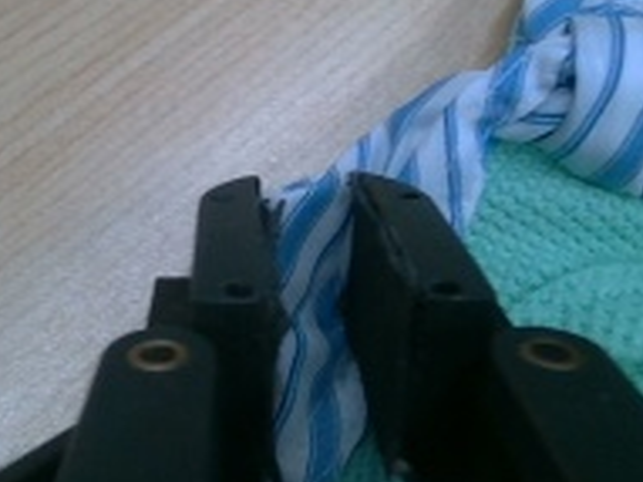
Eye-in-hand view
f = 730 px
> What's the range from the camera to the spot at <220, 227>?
Its depth is about 8.4 centimeters.
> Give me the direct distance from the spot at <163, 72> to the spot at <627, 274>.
The distance is about 7.5 centimeters.
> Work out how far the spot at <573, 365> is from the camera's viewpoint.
Roughly 7.0 centimeters.
